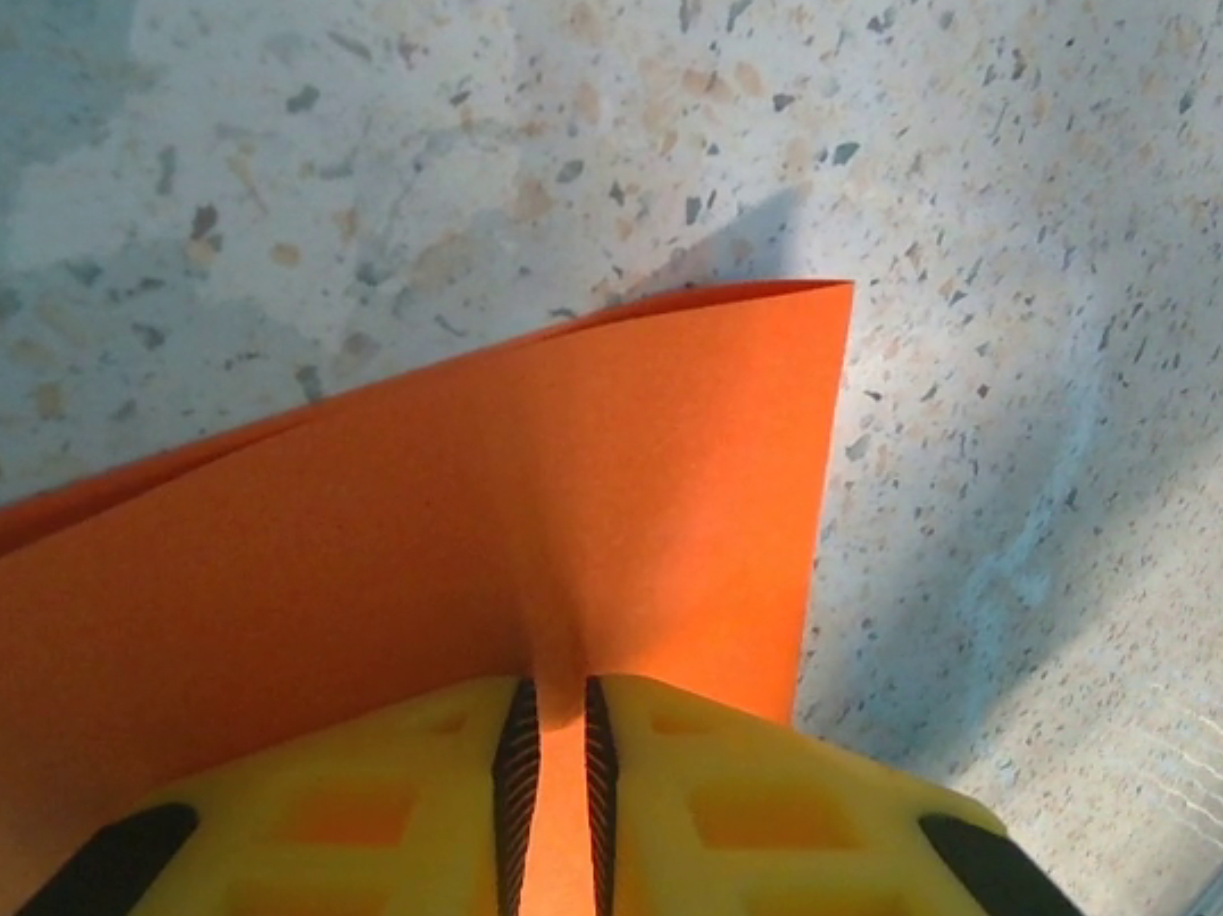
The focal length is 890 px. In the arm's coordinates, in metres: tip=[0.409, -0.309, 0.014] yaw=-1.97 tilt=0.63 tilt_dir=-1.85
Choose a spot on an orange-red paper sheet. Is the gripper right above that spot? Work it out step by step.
Orange-red paper sheet: at (576, 501)
Spot straight below the gripper: (550, 707)
Offset right in the image ≈ 0.003 m
Offset up in the image ≈ 0.024 m
Image right, in the arm's axes = (cos(yaw), sin(yaw)) = (cos(-1.97), sin(-1.97)) = (-0.389, -0.921)
Image up, in the arm's axes = (-sin(yaw), cos(yaw)) = (0.921, -0.389)
Move = offset right × image right + offset up × image up = 0.003 × (-0.389, -0.921) + 0.024 × (0.921, -0.389) = (0.021, -0.012) m
Target = tip + move = (0.409, -0.309) + (0.021, -0.012) = (0.430, -0.321) m
Length of the move = √(0.021² + (-0.012)²) = 0.024 m
Lined up (within 0.02 m)? 0.024 ≥ 0.02, so no
